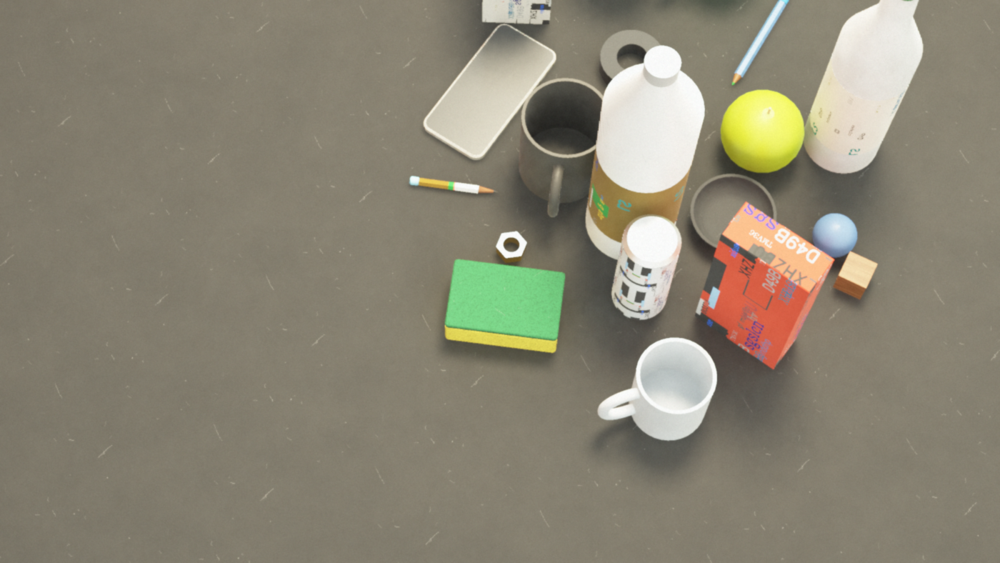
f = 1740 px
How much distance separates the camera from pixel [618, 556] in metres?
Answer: 1.59 m.
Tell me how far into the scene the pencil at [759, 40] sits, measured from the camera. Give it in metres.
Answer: 1.79 m.
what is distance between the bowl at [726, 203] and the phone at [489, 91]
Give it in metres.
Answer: 0.26 m.
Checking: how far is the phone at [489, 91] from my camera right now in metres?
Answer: 1.76 m.
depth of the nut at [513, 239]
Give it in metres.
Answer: 1.70 m.
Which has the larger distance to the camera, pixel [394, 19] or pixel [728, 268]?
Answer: Pixel [394, 19].
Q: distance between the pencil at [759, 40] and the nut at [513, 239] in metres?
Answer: 0.34 m.
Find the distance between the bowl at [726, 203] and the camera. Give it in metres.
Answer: 1.72 m.
